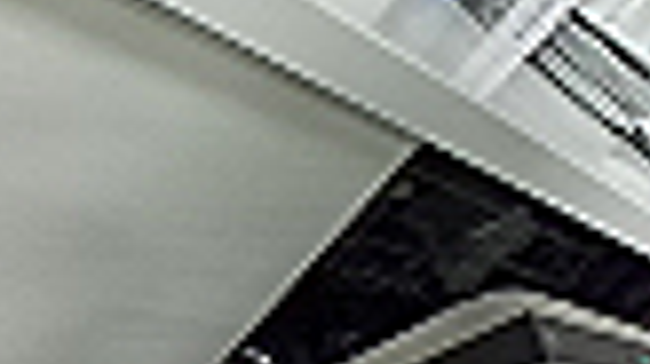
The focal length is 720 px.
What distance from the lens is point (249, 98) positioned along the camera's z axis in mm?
405

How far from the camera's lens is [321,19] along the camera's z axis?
0.354 meters

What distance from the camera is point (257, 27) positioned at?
1.117 feet

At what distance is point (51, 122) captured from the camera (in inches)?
14.41

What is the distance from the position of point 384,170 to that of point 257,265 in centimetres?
11.4

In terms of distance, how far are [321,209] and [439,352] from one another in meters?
0.139

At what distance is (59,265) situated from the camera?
1.456ft

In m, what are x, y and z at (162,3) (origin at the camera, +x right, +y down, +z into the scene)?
(-0.071, -0.078, 0.313)

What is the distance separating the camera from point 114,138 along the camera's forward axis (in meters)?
0.389

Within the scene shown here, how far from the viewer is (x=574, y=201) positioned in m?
0.557

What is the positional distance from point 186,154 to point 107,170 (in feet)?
0.151

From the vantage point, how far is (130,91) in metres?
0.371

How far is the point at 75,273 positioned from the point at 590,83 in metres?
0.912

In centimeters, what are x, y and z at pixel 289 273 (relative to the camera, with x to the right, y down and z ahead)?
(-2.7, 6.8, 53.2)

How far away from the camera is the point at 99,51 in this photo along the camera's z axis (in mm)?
348

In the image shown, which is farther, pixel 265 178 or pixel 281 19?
pixel 265 178

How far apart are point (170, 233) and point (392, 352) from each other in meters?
0.159

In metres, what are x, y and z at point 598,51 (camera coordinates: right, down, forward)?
(0.410, -0.197, 1.122)

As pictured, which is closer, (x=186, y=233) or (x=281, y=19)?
(x=281, y=19)

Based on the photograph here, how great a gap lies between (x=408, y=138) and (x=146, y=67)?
0.185 meters
